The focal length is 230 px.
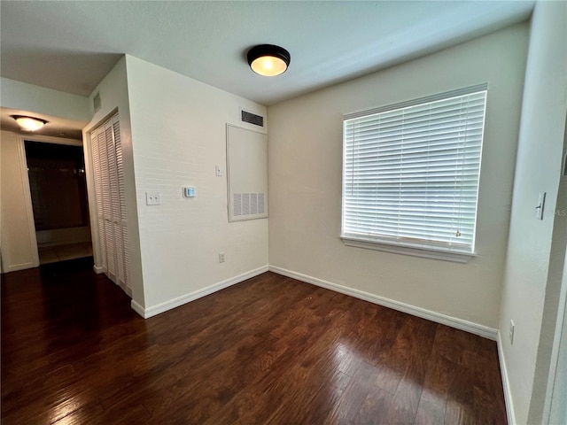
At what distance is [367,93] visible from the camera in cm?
243

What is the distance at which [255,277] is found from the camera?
10.9ft

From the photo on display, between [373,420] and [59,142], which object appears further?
[59,142]

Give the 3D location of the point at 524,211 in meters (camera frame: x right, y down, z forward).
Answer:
(1.47, -0.01, 1.38)

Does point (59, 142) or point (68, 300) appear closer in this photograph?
point (68, 300)

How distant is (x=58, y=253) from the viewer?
463 cm

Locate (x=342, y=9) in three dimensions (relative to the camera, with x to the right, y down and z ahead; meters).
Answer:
(0.40, -1.40, 1.55)

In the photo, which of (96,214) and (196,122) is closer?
(196,122)

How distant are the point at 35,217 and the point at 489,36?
7685 millimetres

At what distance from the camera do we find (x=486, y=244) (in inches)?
74.6

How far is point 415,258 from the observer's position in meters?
2.25

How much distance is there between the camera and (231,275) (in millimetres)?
3072

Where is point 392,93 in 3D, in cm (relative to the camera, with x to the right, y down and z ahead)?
(109, -120, 227)

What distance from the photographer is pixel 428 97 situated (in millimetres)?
2068

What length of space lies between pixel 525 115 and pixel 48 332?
4212 millimetres

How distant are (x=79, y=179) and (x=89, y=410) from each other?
630 cm

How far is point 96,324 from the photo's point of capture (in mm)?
2176

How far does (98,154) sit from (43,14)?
178 cm

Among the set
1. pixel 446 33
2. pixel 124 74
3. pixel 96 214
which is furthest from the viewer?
pixel 96 214

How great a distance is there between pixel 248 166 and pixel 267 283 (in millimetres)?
1642

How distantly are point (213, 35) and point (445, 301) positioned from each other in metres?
3.07

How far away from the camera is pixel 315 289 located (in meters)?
2.92

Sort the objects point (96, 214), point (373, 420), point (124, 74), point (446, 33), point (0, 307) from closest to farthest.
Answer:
point (373, 420)
point (446, 33)
point (124, 74)
point (0, 307)
point (96, 214)
